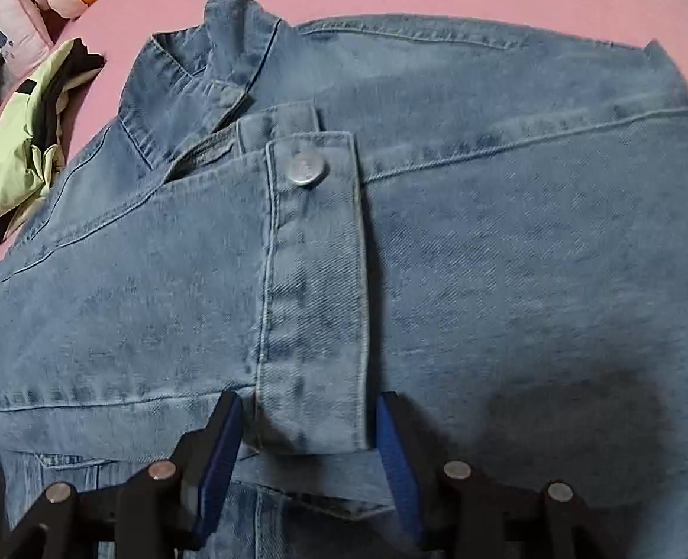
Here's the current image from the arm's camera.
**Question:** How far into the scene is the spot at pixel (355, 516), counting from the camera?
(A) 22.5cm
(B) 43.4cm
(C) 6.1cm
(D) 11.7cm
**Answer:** D

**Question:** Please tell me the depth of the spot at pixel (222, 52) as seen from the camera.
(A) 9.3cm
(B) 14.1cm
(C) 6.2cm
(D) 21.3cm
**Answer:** D

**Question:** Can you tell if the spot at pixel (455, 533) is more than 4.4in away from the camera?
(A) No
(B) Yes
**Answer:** A

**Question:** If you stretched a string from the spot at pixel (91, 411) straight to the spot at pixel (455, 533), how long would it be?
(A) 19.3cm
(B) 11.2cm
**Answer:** A

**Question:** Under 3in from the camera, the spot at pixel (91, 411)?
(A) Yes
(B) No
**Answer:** B

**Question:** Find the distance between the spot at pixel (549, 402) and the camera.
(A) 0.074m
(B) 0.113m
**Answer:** B

